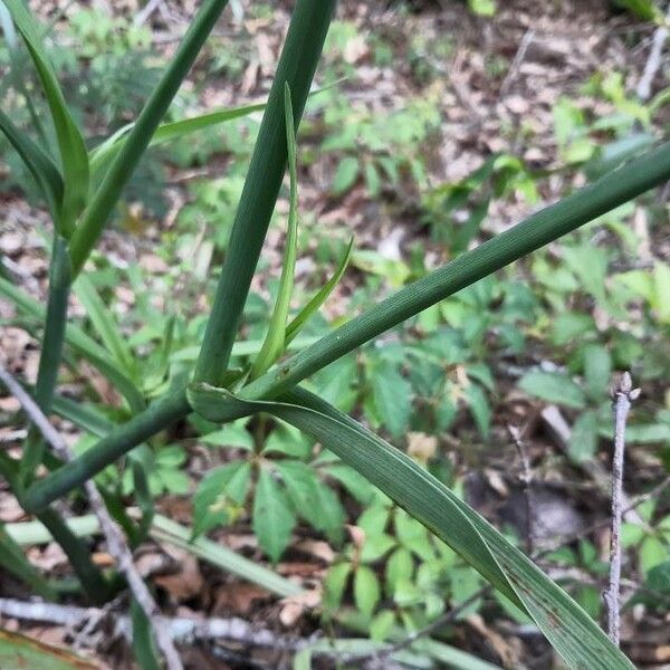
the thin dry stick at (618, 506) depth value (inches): 19.1
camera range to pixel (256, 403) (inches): 18.4
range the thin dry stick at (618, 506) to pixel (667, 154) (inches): 8.0
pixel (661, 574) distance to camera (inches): 22.3
